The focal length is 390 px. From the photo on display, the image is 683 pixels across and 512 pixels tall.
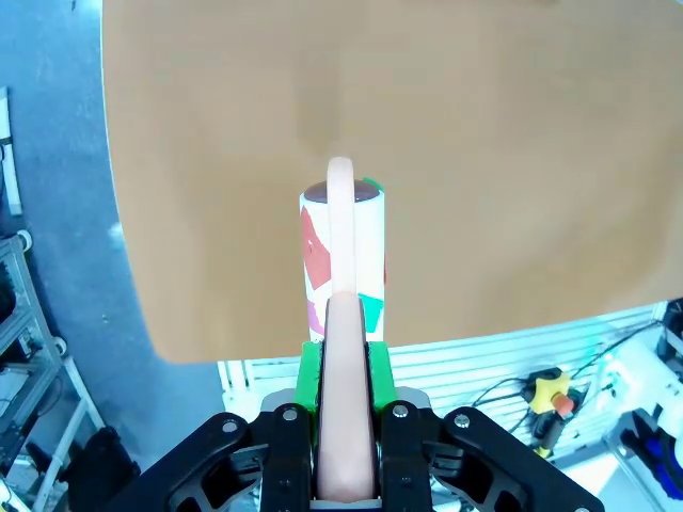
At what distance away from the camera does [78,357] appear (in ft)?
4.42

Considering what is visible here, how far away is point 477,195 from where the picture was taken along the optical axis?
18.42 inches

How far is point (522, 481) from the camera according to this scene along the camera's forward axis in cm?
7.5

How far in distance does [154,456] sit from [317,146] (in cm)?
183.3

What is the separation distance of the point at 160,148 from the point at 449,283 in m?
0.40

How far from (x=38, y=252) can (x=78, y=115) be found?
550mm

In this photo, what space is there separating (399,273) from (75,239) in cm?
123.8

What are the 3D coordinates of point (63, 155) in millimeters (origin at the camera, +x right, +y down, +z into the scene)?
(-954, -367, 1057)

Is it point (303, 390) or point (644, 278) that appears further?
point (644, 278)

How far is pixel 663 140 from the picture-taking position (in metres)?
0.46

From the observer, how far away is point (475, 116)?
428mm

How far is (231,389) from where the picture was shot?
61.0cm

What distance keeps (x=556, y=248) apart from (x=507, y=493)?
0.52 meters

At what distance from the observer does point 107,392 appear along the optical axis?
142.5 cm

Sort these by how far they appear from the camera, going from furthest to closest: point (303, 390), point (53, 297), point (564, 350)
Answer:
point (53, 297)
point (564, 350)
point (303, 390)

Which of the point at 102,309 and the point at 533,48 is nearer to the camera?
the point at 533,48

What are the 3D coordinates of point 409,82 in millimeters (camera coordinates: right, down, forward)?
(78, -205, 406)

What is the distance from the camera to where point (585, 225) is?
50.3 cm

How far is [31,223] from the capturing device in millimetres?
1120

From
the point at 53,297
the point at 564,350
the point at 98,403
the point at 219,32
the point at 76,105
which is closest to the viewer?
the point at 219,32

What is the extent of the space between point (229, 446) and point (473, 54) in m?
0.46

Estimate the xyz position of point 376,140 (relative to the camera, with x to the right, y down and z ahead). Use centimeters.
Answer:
(4.0, -13.9, 42.9)

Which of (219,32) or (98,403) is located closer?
(219,32)
